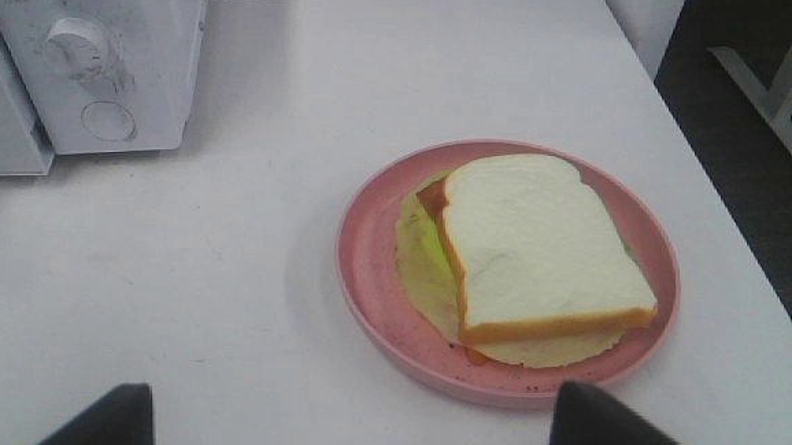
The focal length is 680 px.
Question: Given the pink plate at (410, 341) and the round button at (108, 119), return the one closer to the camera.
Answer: the pink plate

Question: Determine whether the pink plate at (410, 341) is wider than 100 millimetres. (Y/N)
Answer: Y

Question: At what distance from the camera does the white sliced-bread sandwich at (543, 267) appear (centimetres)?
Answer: roughly 39.8 centimetres

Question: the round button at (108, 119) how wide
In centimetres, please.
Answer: roughly 3.5 centimetres

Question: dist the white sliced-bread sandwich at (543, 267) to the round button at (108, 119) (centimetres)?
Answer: roughly 31.7 centimetres

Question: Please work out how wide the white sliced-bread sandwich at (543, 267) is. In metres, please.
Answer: roughly 0.104 metres

